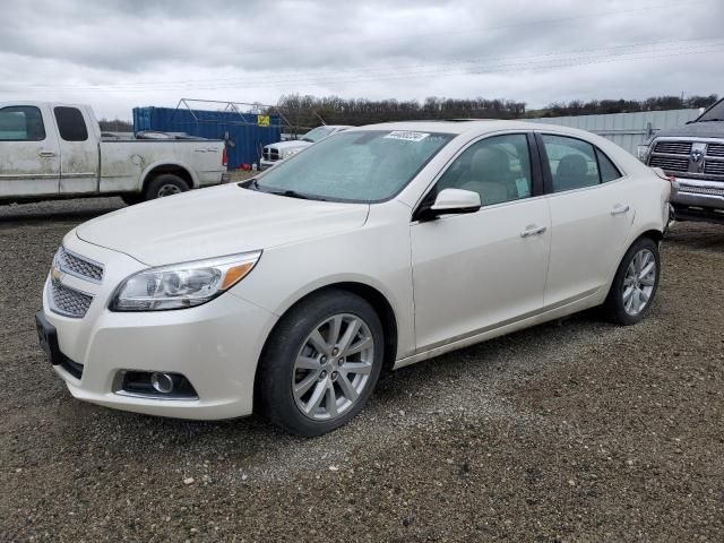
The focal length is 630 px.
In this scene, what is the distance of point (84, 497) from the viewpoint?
2707mm

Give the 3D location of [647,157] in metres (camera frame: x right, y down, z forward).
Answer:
(4.20, -1.67, 9.20)

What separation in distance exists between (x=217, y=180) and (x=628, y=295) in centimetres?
773

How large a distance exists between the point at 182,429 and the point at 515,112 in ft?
74.6

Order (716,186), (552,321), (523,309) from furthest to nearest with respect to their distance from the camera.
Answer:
(716,186) → (552,321) → (523,309)

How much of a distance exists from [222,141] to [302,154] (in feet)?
22.7

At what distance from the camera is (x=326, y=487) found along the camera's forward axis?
281 centimetres

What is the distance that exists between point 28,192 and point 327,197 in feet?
24.2

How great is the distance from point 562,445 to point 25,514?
2.50 m

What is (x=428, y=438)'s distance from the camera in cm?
324

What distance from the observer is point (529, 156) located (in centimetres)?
418

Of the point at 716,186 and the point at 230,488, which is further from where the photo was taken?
the point at 716,186

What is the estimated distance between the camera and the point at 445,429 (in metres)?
3.33

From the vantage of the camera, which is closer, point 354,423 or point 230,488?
point 230,488

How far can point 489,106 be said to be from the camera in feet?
71.3

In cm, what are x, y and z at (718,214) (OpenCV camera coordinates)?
(474, -76, 830)

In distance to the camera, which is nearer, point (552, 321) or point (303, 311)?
point (303, 311)

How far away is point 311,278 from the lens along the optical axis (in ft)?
9.69

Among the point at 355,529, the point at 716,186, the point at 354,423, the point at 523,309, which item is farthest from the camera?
the point at 716,186

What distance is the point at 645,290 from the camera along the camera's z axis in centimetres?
516

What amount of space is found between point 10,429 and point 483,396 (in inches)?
102

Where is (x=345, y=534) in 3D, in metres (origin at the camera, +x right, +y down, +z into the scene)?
(-0.07, 1.06, 2.52)

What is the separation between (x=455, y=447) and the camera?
316cm
